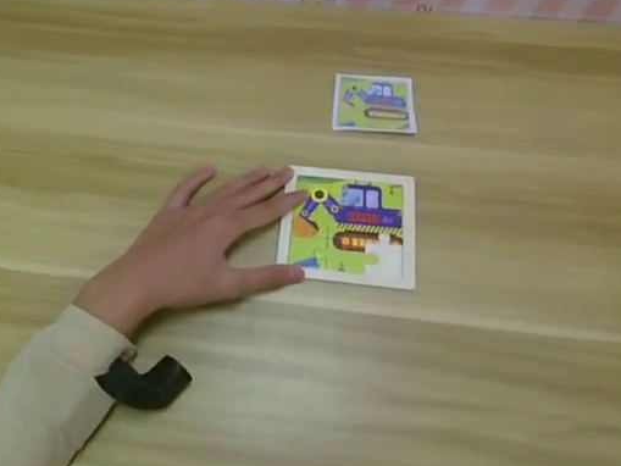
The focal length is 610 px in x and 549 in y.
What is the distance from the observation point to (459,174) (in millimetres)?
541

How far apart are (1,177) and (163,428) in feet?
0.885

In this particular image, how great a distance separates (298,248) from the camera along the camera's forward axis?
506 mm

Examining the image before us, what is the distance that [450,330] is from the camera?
49.4 centimetres

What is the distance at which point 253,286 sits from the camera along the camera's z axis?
0.468 meters

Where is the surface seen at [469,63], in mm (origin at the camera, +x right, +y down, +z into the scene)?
(153, -184, 597)

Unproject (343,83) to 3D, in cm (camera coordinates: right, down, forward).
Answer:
(3.1, -15.9, 57.8)

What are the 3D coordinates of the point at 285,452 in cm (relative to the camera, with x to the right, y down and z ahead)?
(-1.9, 16.3, 43.9)

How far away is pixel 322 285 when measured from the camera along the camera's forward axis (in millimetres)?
492

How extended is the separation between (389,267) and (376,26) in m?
0.287

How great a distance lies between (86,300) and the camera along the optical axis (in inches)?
16.59

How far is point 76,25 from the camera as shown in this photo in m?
0.579

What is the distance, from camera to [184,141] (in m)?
0.541

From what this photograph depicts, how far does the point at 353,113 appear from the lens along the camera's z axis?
0.564 m
